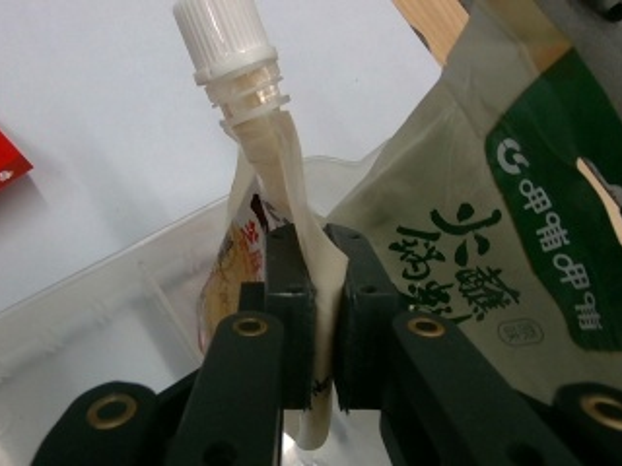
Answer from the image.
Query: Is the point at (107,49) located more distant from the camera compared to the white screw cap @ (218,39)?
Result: Yes
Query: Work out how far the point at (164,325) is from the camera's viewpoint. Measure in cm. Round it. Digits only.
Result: 21
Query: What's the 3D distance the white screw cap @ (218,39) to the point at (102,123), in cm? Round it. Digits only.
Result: 19
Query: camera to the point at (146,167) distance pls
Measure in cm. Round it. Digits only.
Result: 23
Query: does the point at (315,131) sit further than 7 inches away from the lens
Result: Yes
